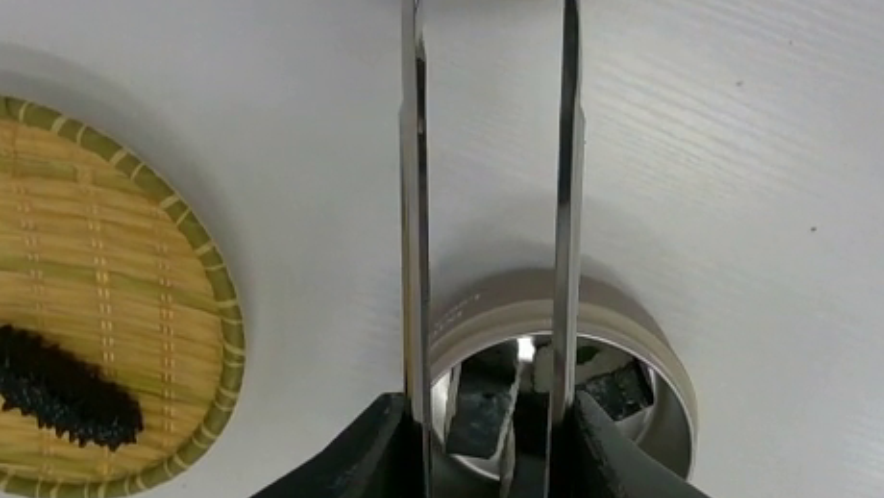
The Euclidean distance from the gripper fingertips to the round woven plate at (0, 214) is 0.239 m.
